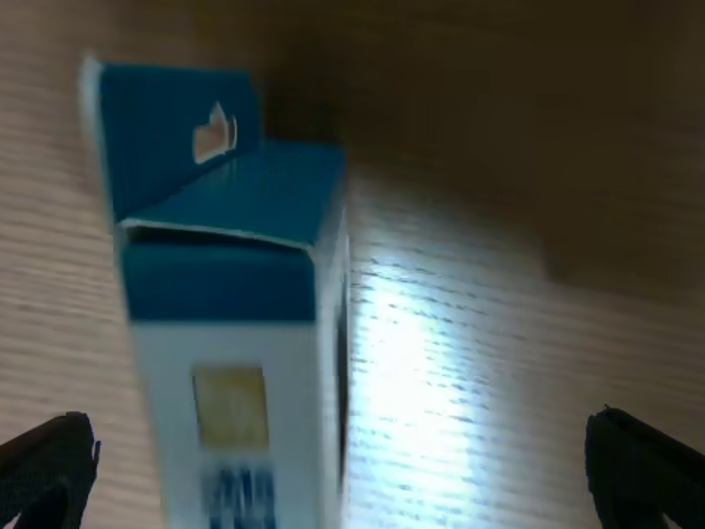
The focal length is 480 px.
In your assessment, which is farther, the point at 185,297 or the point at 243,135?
the point at 243,135

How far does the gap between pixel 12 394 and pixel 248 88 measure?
0.417ft

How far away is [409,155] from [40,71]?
0.094m

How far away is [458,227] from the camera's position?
125 millimetres

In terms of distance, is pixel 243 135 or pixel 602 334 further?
pixel 602 334

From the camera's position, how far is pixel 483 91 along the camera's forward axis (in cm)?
11.3

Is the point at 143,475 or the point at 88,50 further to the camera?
the point at 143,475

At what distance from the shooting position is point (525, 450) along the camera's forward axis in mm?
149

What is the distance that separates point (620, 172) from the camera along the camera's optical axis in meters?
0.118

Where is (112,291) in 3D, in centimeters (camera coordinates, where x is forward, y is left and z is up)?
(13.8, 7.0, -0.8)

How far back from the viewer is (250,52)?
11.3 cm

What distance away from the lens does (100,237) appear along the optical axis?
0.132 meters

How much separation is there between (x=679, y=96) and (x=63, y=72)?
14.8 cm

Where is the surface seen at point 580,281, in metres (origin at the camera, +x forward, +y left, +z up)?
(0.128, -0.062, -0.005)

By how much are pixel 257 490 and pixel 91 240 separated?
10.3cm

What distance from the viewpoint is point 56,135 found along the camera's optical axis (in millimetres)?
123

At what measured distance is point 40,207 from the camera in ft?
0.426

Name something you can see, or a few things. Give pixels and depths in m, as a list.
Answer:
- box [231,294]: 0.047 m
